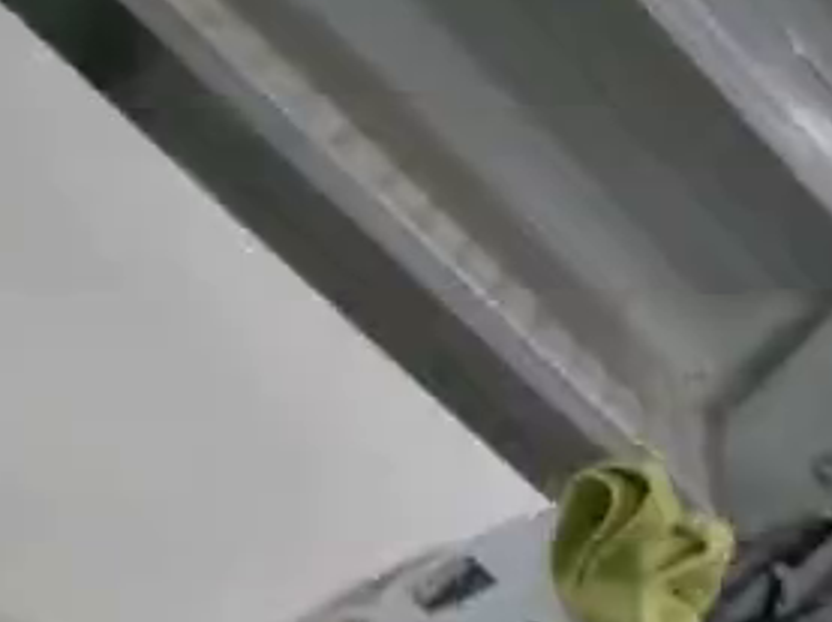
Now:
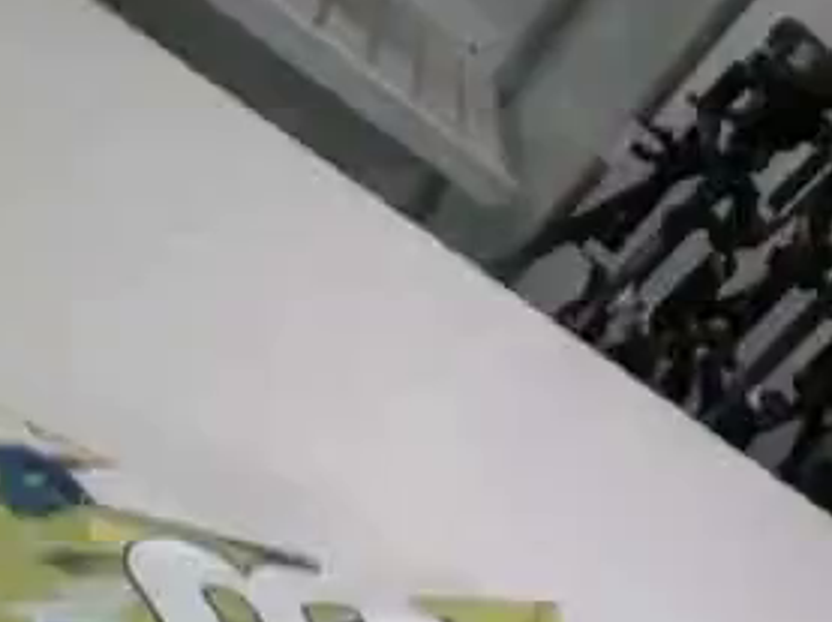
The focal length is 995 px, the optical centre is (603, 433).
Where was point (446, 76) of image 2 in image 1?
[666, 405]
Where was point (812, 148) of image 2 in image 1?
out of view
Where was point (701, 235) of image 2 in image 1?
out of view
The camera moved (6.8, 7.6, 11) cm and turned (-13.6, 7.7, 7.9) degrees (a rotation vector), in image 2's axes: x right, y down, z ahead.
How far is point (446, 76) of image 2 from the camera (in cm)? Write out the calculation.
Match in image 1: (666, 405)
Lens distortion: small
With the camera's turn undone = (666, 405) rotated by (13.6, -7.7, -7.9) degrees = (510, 163)
Disparity in y = 163 - 76 = 87 px
Pixels from centre = 163 - 433 = -270 px
Depth = (focal length * move down - pixels from centre * move ahead) / disparity = (995 * 7.6 - (-270) * 11) / 87 = (7562 - (-2970)) / 87 = 10532 / 87 = 121.1 cm
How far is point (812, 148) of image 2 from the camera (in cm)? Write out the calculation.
Match in image 1: out of view, so can't triangulate
Depth by eye ≈ 115.1 cm
